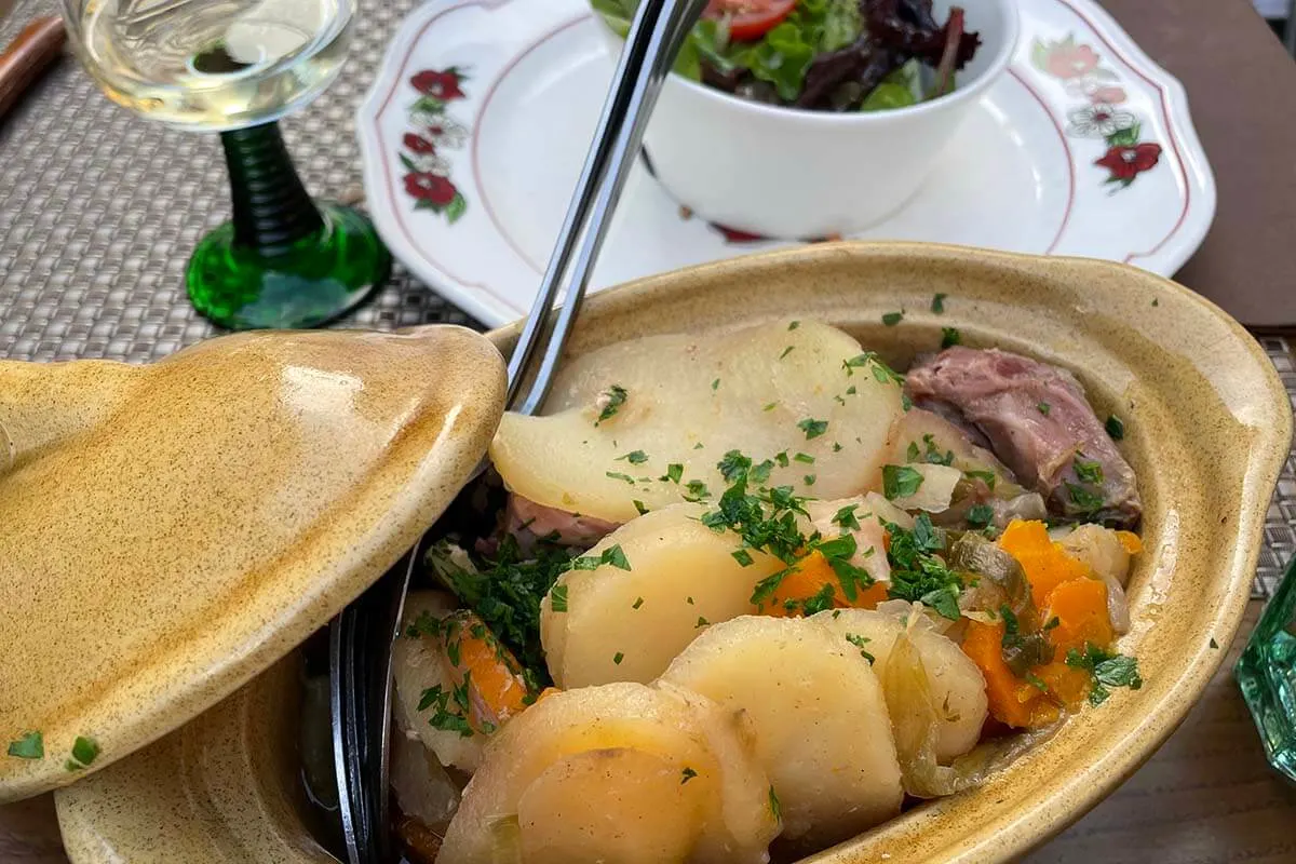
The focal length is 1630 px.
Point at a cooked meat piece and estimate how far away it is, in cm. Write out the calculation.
Location: (1035, 429)
Endpoints: (939, 354), (1141, 512)
Span in the image = sqrt((1141 - 939)^2 + (512 - 354)^2) = 256 px
Real span: about 5.9 cm
Distance from the camera = focal length * real span / span in the image = 1630 * 5.9 / 256 = 37.6 cm
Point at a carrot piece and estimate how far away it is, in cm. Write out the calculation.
Location: (815, 583)
Endpoints: (773, 591), (886, 586)
Span in the image = sqrt((886 - 773)^2 + (591 - 586)^2) = 113 px
Real span: about 2.3 cm
Distance from the camera = focal length * real span / span in the image = 1630 * 2.3 / 113 = 33.2 cm
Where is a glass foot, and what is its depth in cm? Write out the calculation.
Location: (289, 273)
Endpoints: (190, 294), (390, 255)
Span in the image = sqrt((390 - 190)^2 + (294 - 255)^2) = 204 px
Real span: about 6.5 cm
Distance from the camera = focal length * real span / span in the image = 1630 * 6.5 / 204 = 51.9 cm
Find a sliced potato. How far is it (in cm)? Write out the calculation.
Location: (700, 419)
Endpoints: (490, 454), (899, 391)
Span in the image = sqrt((899 - 490)^2 + (454 - 391)^2) = 414 px
Real span: about 9.4 cm
Distance from the camera = focal length * real span / span in the image = 1630 * 9.4 / 414 = 37.0 cm
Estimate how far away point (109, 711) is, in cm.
28.8
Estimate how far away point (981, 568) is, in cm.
34.0
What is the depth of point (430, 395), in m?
0.314
